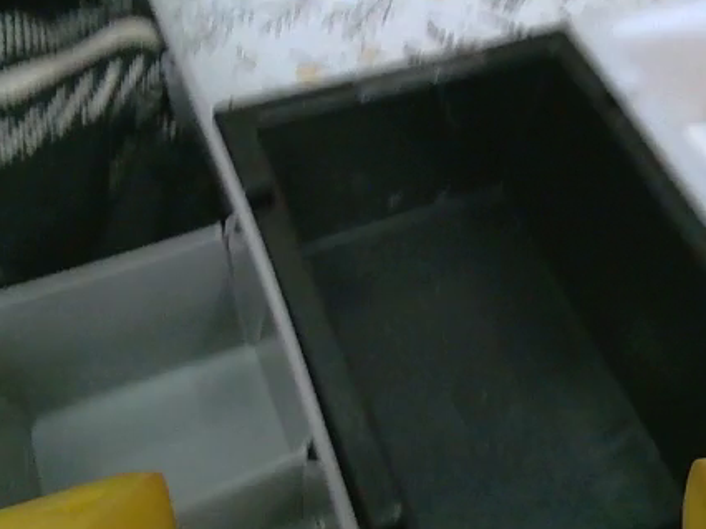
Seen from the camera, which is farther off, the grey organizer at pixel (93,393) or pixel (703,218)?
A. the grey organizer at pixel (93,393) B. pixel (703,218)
A.
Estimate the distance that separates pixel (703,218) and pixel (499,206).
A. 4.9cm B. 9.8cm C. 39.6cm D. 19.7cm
B.
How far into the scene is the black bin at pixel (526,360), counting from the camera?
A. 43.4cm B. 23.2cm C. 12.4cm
B.
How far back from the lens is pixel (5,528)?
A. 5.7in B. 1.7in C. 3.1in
C.
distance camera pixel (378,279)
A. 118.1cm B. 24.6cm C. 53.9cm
B.
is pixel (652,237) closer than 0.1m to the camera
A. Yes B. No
B.
